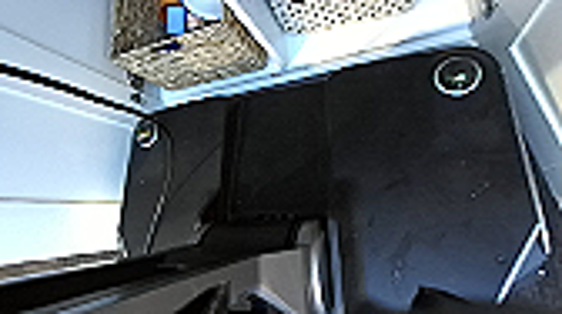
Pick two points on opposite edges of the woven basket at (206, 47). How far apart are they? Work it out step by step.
Real size ≈ 35.6 cm
Opposite edges: (115, 41), (262, 52)
Apparent size = √((262 - 115)² + (52 - 41)²) = 147 px
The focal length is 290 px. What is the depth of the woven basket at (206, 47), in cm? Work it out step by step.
Depth = focal length · real size / apparent size = 290 · 35.6 / 147 = 70.2 cm
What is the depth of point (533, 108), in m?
0.465
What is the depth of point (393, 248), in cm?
37.1
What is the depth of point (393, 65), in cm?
43.7
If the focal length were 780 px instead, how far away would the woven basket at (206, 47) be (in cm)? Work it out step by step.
Depth = focal length · real size / apparent size = 780 · 35.6 / 147 = 188.9 cm
